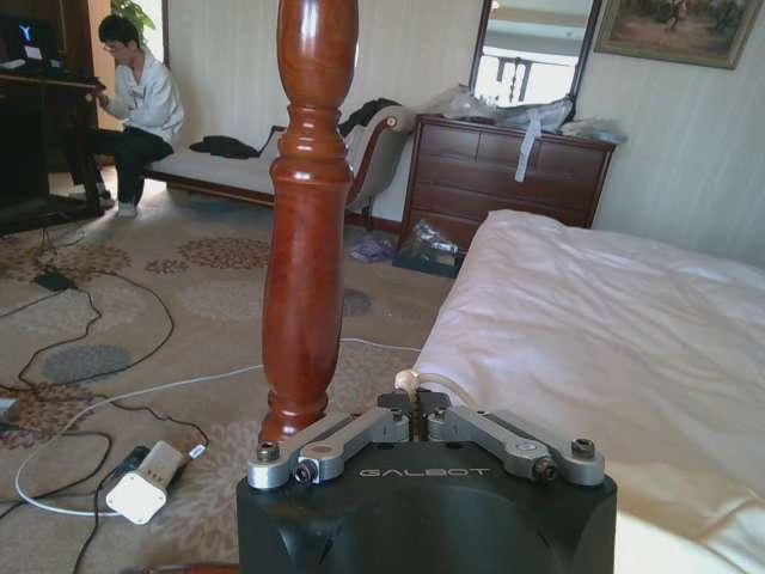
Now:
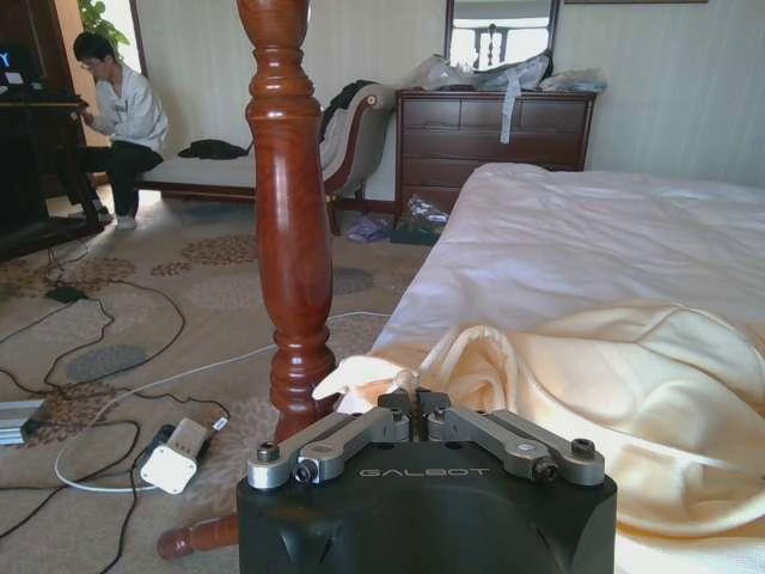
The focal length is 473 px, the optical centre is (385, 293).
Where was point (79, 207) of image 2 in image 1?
[81, 188]
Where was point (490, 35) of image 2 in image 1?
[515, 66]
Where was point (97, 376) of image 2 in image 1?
[75, 377]
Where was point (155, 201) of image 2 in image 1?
[160, 191]
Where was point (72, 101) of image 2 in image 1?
[89, 82]
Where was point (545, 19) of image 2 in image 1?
[570, 59]
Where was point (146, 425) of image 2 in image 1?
[119, 440]
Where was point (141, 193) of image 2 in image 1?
[147, 181]
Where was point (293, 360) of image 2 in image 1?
[285, 429]
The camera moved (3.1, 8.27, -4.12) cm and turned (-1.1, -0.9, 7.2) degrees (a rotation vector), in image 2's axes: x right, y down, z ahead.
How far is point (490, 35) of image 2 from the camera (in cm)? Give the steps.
Match in image 1: (515, 66)
Lens distortion: small
Corrected for the turn = (515, 66) rotated by (1.1, 0.9, -7.2) degrees = (494, 39)
Parallax in x = 494 - 490 = 4 px, too small to triangulate
Depth ≈ 306.1 cm
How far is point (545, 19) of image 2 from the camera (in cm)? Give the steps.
Match in image 1: (570, 59)
Lens distortion: small
Corrected for the turn = (570, 59) rotated by (1.1, 0.9, -7.2) degrees = (549, 24)
Parallax in y = 24 - 19 = 5 px, too small to triangulate
Depth ≈ 296.2 cm
